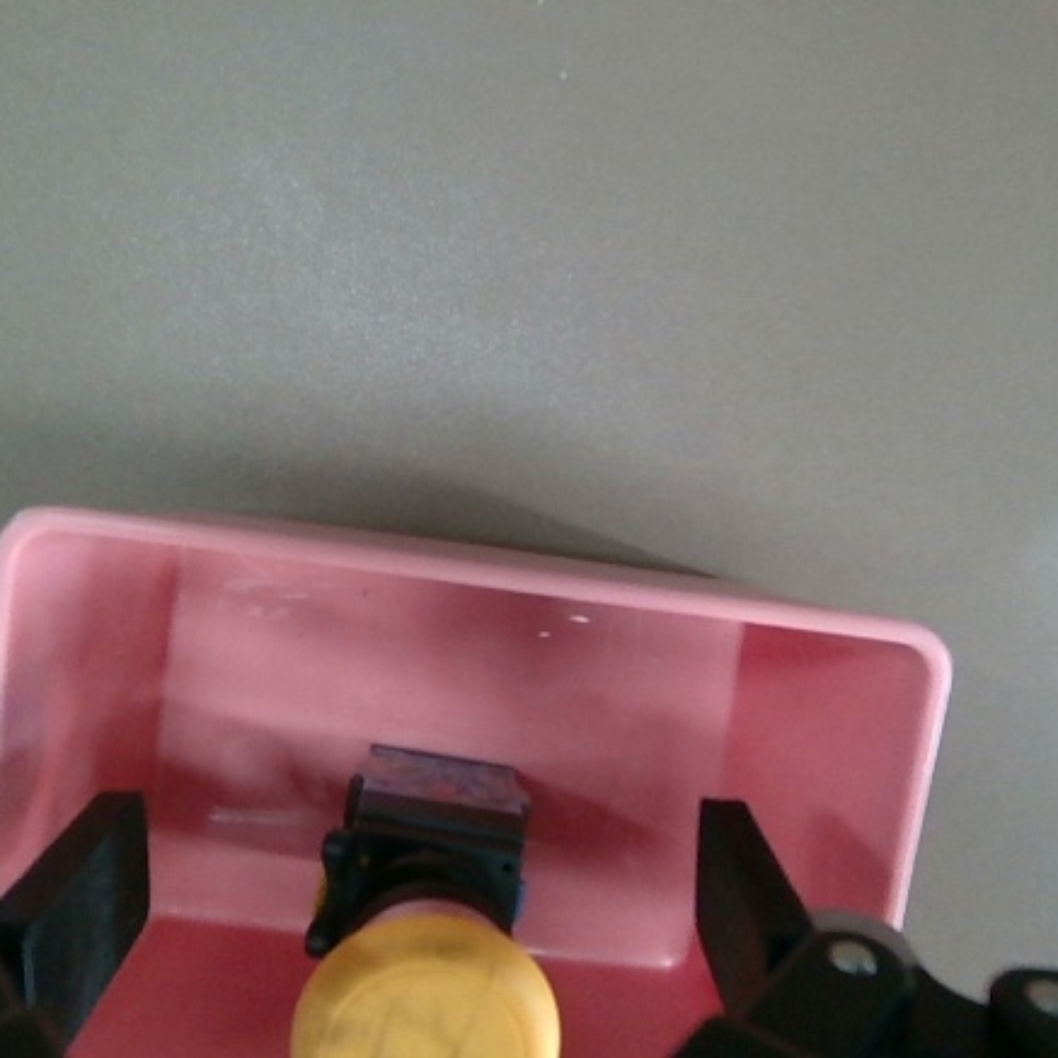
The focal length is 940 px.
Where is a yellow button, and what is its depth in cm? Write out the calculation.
Location: (424, 996)
Edges: (308, 979), (545, 979)
Apparent size = 545 - 308 = 237 px
True size ≈ 3.4 cm
Distance from the camera = focal length * true size / apparent size = 940 * 3.4 / 237 = 13.5 cm
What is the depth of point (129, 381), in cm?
20.1
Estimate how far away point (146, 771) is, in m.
0.202
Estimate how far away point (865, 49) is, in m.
0.205
